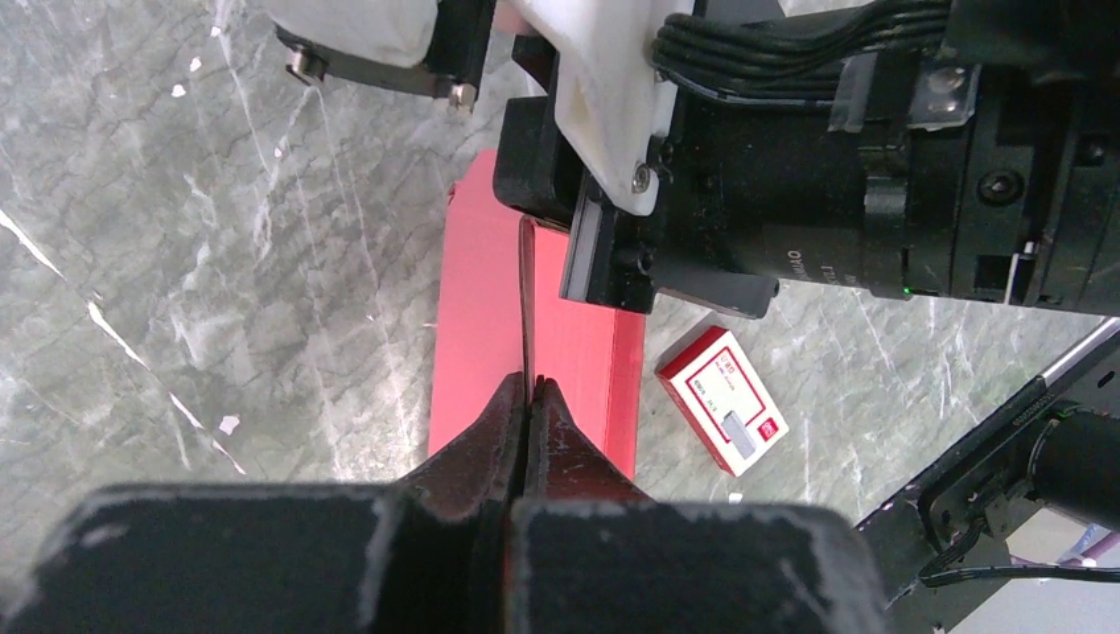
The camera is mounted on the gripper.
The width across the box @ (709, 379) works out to 4.0 cm.
